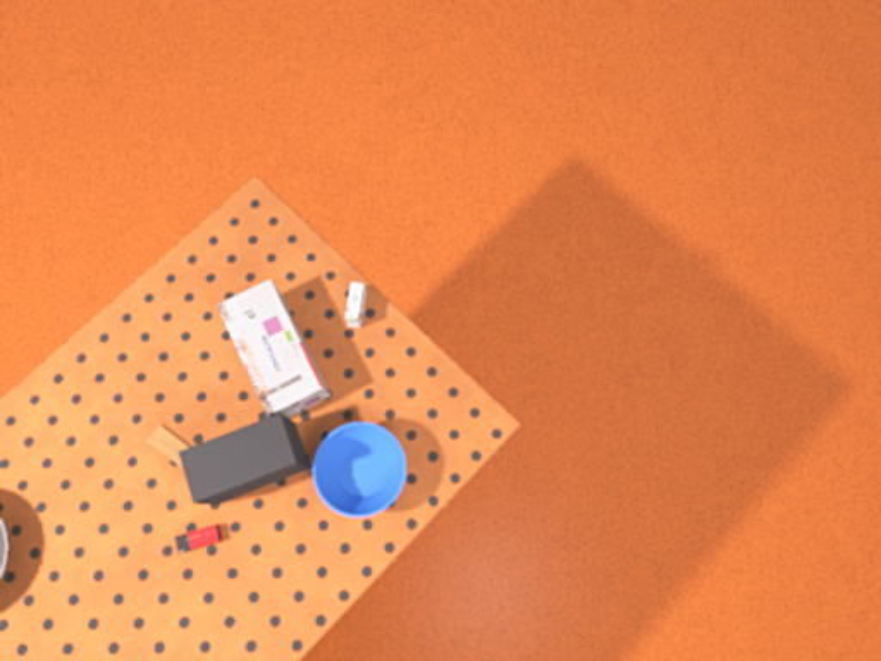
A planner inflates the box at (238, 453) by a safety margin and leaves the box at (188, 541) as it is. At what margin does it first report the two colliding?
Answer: 2.5 cm
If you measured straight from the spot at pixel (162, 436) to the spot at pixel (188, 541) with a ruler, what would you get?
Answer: 14.7 cm
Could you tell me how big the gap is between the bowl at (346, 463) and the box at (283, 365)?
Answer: 5.4 cm
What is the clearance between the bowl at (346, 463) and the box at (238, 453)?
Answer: 1.2 cm
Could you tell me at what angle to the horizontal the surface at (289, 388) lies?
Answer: 0°
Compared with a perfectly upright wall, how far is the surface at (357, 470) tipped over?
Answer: 90°
